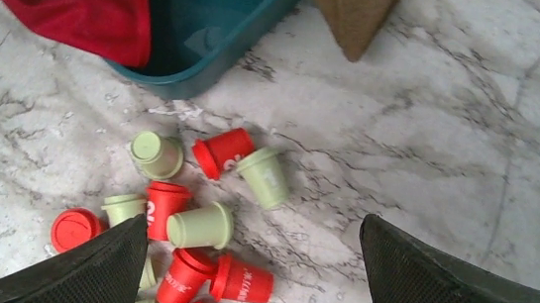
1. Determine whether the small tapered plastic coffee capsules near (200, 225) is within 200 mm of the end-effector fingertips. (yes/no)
yes
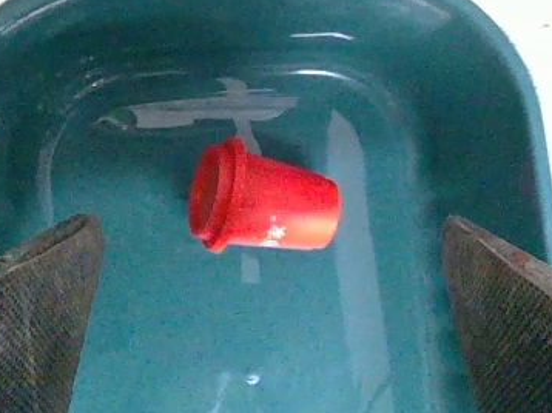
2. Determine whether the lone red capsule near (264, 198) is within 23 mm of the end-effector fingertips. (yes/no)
no
